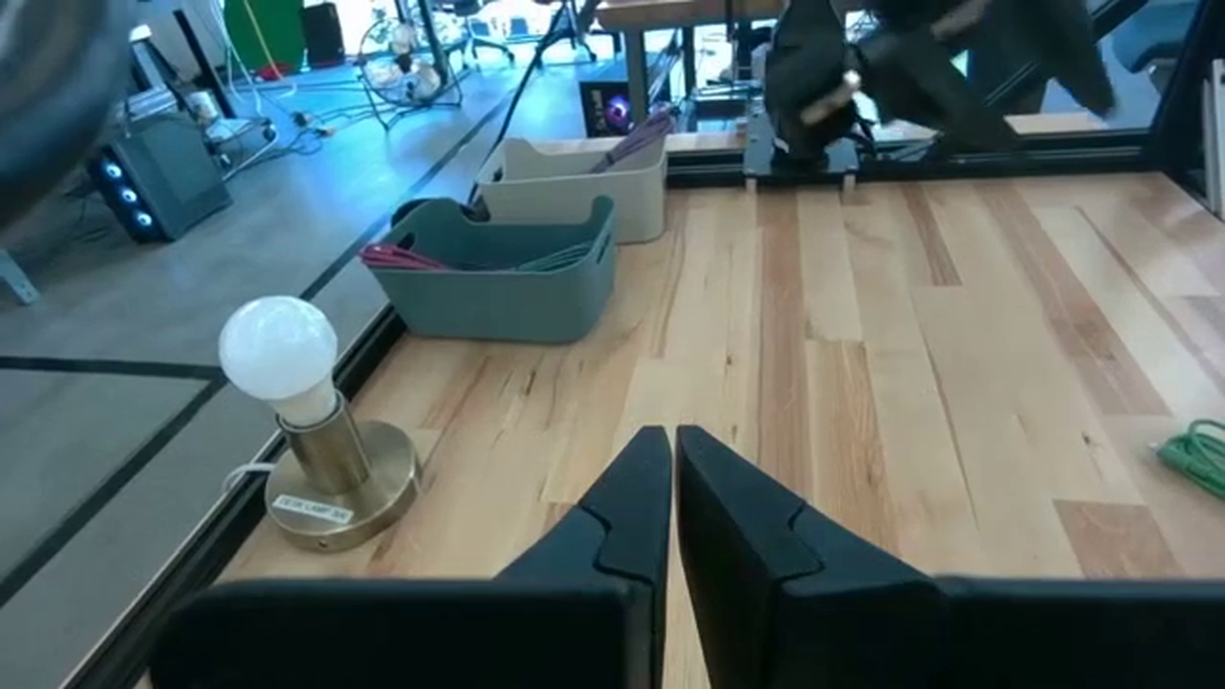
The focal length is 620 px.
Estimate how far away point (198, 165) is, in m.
3.15
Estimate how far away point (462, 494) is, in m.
0.42
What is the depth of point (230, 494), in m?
0.42
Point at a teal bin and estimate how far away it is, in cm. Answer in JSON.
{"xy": [494, 299], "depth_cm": 50.9}
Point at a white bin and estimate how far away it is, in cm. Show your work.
Location: (546, 188)
Edges: (481, 190), (663, 190)
Apparent size = 663 - 481 = 182 px
Actual size: about 18.3 cm
Depth = focal length * actual size / apparent size = 620 * 18.3 / 182 = 62.3 cm
